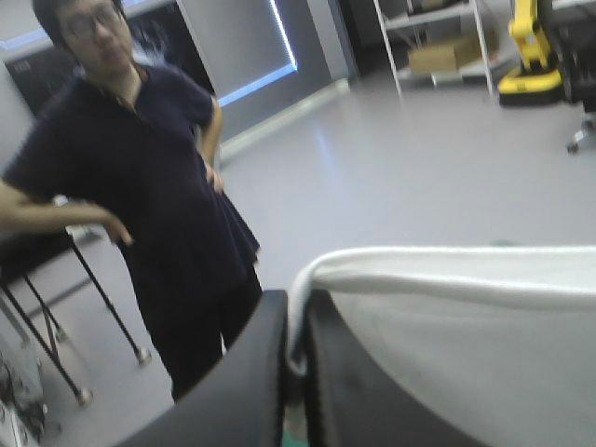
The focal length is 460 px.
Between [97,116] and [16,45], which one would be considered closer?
[97,116]

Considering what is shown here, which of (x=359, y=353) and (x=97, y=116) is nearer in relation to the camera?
(x=359, y=353)

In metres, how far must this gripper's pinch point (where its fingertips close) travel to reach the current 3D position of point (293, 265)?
2.810

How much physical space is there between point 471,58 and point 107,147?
4.156 m

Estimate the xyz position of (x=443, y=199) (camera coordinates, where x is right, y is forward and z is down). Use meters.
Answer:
(0.957, 2.958, -0.006)

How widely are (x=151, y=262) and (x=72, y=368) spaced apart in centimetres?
210.7

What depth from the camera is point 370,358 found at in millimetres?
83

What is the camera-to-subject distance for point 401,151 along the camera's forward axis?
3.956 m

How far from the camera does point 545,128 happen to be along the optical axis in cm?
332.0

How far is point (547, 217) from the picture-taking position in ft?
7.914

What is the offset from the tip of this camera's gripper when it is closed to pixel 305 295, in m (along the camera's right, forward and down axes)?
(0.001, -0.011, -0.009)

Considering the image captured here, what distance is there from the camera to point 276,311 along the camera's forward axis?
10.1 centimetres

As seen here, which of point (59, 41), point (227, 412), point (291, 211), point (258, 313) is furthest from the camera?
point (291, 211)

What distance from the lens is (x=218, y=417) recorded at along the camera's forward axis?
6.5cm

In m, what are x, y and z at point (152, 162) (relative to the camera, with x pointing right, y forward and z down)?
(-0.373, 1.214, -0.101)

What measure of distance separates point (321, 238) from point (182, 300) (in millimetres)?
1853

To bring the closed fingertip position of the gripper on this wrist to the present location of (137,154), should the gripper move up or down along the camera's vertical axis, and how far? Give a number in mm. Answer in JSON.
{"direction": "up", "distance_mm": 151}

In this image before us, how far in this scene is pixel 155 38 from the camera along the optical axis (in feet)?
15.333

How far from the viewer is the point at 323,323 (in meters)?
0.096

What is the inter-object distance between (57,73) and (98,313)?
8.129 ft

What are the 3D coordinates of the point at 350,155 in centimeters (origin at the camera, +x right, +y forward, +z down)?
(53.3, 435.4, -43.3)

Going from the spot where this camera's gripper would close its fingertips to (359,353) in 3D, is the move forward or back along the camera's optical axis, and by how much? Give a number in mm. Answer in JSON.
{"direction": "back", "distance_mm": 35}

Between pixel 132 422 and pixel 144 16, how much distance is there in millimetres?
3774

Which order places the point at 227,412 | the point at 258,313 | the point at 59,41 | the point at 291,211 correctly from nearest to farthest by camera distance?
the point at 227,412
the point at 258,313
the point at 59,41
the point at 291,211

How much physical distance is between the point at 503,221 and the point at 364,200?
1.049 m

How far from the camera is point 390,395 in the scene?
72 millimetres
